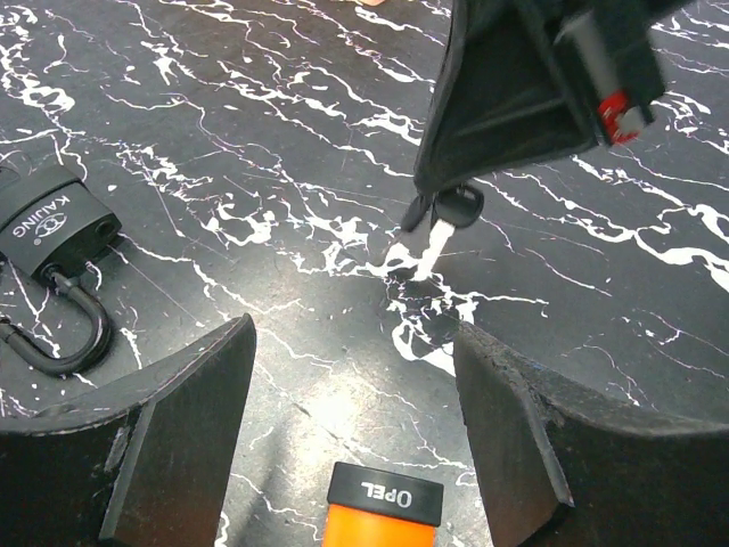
Scanning the image from left to right, is the black padlock at column 57, row 227 passed before the orange padlock at column 378, row 507? Format: JSON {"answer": "yes"}
To move the black padlock at column 57, row 227 away from the middle of the image, do I slide it right or left? Format: JSON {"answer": "left"}
If you scatter-plot the objects' pixel coordinates on matplotlib's default y-up axes without inverting them, which of the black padlock at column 57, row 227 or the orange padlock at column 378, row 507 is plotted lower? Format: JSON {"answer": "the black padlock"}
